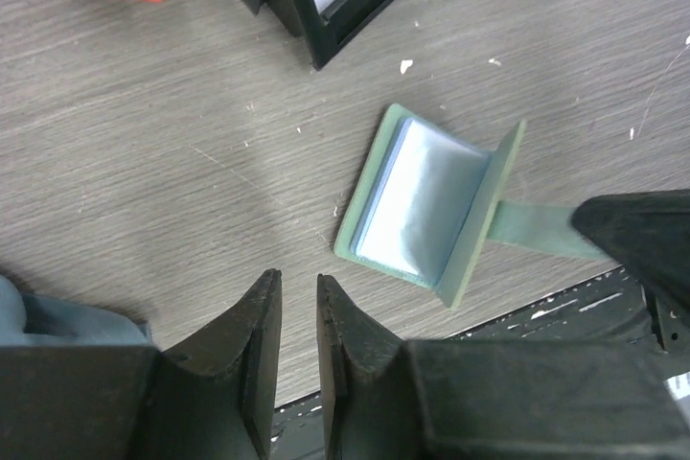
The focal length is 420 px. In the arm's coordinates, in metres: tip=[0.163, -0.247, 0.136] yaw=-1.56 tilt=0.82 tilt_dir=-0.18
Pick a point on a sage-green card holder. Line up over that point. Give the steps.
Sage-green card holder: at (420, 205)
Where the gripper would land: (262, 246)
Error right in the picture ≈ 0.106 m
Error up in the picture ≈ 0.026 m
Picture right, in the arm's axes = (cos(yaw), sin(yaw)) = (cos(-1.56), sin(-1.56)) = (0.011, -1.000)
Picture up, in the arm's axes = (-sin(yaw), cos(yaw)) = (1.000, 0.011)
Move = error right · picture right + error up · picture up = 0.106 · (0.011, -1.000) + 0.026 · (1.000, 0.011) = (0.027, -0.106) m
Target = tip + move = (0.163, -0.247) + (0.027, -0.106) = (0.190, -0.353) m
Distance to move = √(0.027² + (-0.106)²) = 0.109 m
Lined up to begin with (within 0.02 m)? 0.109 ≥ 0.02, so no
